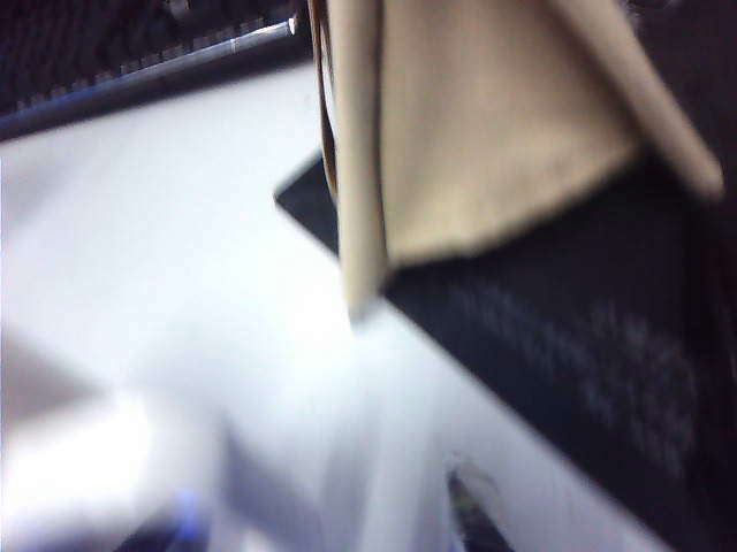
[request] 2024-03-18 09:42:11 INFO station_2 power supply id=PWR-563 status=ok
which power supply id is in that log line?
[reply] PWR-563
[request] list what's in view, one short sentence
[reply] There's a tan panel-like object, a black flat item with faint markings, a white surface and a blurry white object.
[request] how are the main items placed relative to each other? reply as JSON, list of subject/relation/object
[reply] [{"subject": "black flat item", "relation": "on", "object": "white surface"}, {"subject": "tan object", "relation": "next to", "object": "black flat item"}]
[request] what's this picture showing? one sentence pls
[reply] A blurry close-up of a white surface with a tan folded-looking object, a dark flat item and some out-of-focus things near the bottom edge.
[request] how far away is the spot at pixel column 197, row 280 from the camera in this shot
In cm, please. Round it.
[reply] roughly 24 cm
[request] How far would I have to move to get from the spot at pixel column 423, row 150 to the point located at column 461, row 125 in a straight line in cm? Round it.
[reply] roughly 1 cm
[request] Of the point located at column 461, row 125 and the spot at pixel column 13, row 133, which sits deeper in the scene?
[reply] the spot at pixel column 13, row 133
